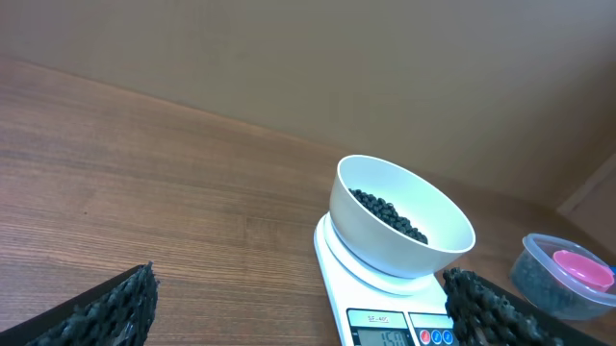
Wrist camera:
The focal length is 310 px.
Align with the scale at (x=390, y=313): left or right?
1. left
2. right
2
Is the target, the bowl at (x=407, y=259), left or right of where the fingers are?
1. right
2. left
1
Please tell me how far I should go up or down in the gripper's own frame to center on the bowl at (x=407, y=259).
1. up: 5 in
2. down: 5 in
2
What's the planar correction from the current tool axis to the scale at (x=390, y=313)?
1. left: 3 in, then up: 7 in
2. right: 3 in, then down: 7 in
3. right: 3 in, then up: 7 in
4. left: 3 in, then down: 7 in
2
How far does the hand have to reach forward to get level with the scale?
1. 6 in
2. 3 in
1
